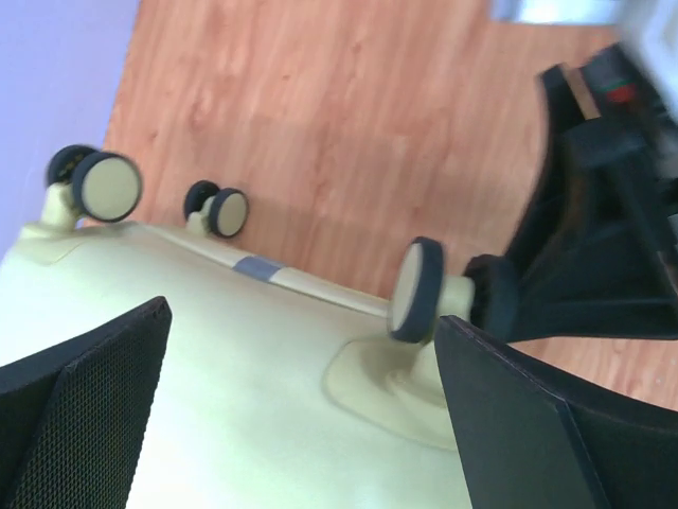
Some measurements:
Query: How much larger is the depth of the surface at (463,130) than that of the surface at (201,332)?
Result: Approximately 6.8 in
Query: Work out how far the surface at (387,27) is from the surface at (201,332).
Result: Approximately 14.2 in
Query: What's the depth to the surface at (367,429)?
Result: Approximately 8.1 in
Query: What depth does the camera see the surface at (387,27) at?
Result: Approximately 18.0 in
Query: What's the camera depth reading for the surface at (213,291)?
Result: Approximately 10.9 in
Query: Check whether the distance from the camera to the surface at (500,195) exceeds 30 in.
Result: Nope
